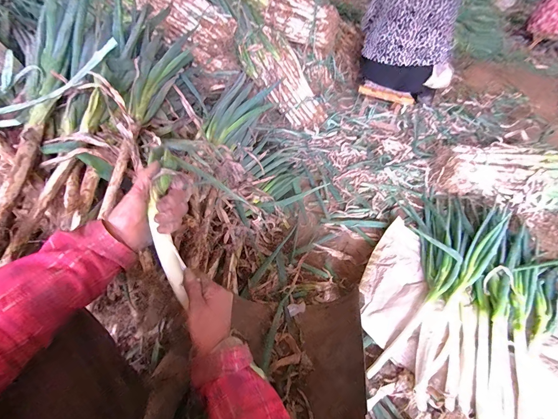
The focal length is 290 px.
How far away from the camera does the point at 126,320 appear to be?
0.739 meters

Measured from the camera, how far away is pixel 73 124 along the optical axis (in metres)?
0.619

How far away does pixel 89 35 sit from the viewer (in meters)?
0.754

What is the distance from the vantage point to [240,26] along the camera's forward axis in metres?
1.336

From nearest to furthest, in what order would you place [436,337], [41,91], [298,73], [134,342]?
[41,91] → [134,342] → [436,337] → [298,73]

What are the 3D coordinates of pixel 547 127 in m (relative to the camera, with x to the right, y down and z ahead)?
(1.673, -0.511, 1.751)

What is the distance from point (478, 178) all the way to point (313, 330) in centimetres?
99.4

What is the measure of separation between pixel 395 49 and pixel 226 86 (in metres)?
0.824

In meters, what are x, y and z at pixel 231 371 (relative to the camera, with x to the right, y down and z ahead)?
(-0.056, 0.191, 0.336)

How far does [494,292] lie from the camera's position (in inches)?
34.56

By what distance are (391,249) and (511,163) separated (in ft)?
2.214

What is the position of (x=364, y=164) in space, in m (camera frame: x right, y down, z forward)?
(0.391, -0.203, 1.294)

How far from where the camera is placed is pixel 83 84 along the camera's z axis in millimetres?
635

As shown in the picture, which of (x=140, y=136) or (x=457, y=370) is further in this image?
(x=457, y=370)

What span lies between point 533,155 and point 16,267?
161.3 cm

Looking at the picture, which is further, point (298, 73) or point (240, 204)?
point (298, 73)

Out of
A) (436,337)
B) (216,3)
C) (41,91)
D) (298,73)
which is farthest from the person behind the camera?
(298,73)

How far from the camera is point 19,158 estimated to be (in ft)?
1.766

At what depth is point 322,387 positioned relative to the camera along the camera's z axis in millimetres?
720

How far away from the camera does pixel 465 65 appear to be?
89.81 inches

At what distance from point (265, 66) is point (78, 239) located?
4.209 ft

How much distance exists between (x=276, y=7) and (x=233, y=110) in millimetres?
861

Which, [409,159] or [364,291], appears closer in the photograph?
[364,291]
